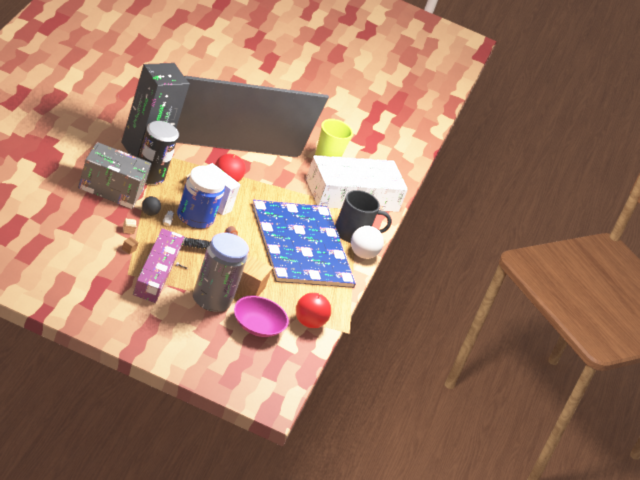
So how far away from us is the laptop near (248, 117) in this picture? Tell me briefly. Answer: It's about 3.90 metres away.
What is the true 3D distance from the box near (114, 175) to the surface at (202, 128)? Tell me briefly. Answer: Straight line: 0.30 metres.
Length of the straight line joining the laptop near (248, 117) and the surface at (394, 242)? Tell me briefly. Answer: Around 1.61 metres.
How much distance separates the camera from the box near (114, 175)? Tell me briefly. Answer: The depth is 3.68 metres.
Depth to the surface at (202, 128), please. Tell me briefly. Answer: Looks like 3.91 metres.
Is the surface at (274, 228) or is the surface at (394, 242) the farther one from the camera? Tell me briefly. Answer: The surface at (394, 242), it's more distant.
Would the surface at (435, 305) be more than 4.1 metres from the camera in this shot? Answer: yes
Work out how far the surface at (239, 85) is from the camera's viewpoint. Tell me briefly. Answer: 3.82 metres.
